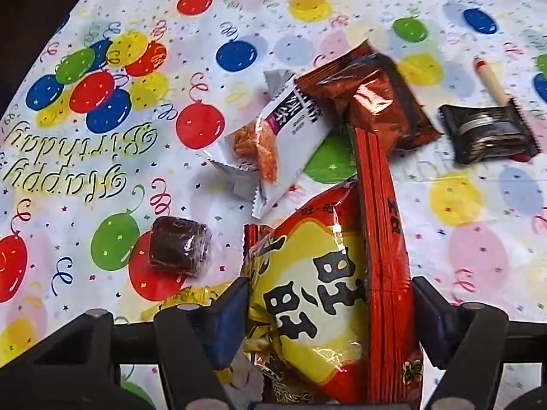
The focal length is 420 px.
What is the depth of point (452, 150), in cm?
32.5
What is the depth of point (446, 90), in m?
0.36
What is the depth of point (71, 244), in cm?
25.0
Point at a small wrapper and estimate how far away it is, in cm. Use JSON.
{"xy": [364, 84], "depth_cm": 28.3}
